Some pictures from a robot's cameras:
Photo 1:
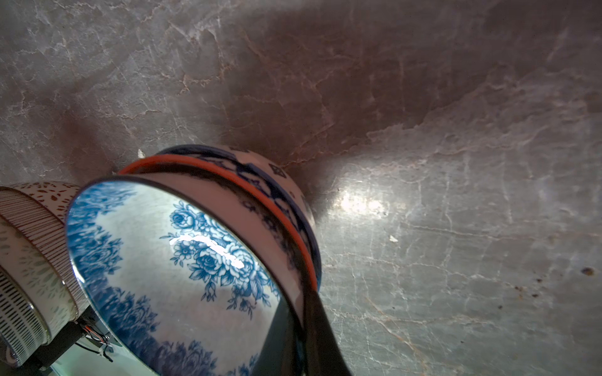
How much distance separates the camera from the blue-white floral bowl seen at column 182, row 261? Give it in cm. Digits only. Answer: 13.7
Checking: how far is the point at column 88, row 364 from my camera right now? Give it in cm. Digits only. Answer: 47.4
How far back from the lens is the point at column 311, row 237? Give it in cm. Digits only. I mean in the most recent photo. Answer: 10.0
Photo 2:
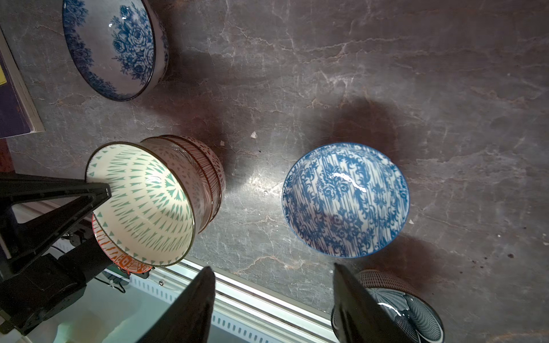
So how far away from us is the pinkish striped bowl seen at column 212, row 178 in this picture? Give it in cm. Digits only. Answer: 20.1
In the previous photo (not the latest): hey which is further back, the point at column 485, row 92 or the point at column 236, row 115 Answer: point at column 236, row 115
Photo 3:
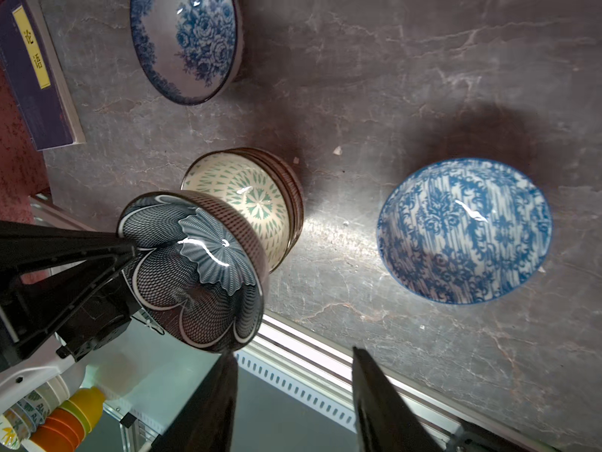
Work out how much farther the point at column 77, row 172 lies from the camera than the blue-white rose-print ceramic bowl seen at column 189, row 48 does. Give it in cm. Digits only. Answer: 14.6
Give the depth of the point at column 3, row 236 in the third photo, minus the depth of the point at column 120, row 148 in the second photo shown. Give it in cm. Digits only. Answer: -5.2
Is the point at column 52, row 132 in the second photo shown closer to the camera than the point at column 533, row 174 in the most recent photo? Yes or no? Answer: no
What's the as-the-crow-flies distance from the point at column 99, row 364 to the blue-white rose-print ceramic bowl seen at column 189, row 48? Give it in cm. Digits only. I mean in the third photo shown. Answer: 73.5
